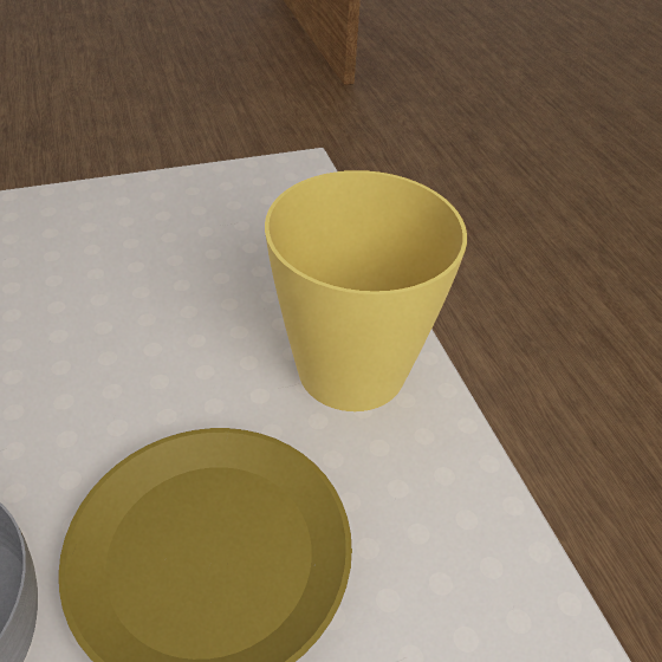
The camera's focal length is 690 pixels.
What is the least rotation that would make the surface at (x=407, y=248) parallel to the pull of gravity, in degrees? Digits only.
9
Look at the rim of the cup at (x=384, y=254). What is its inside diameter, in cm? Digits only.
9.4
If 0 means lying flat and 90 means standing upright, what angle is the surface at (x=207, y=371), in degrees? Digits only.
0
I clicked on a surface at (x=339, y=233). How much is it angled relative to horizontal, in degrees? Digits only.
81
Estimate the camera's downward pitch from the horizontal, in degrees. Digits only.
45
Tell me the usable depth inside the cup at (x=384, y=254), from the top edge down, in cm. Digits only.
10.0
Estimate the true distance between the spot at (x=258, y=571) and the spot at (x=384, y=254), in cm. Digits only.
18.5
